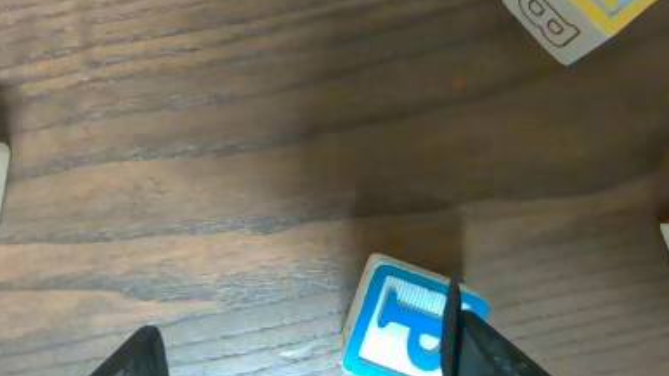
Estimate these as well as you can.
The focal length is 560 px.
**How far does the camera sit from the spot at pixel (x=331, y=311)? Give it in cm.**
~17.4cm.

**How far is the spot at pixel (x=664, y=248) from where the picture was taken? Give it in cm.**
~17.4cm.

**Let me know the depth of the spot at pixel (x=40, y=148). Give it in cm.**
~17.7cm.

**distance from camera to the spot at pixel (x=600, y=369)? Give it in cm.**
~17.2cm.

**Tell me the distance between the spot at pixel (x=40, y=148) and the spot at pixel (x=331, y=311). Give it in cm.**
~10.8cm.

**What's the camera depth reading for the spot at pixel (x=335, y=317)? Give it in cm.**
~17.4cm.

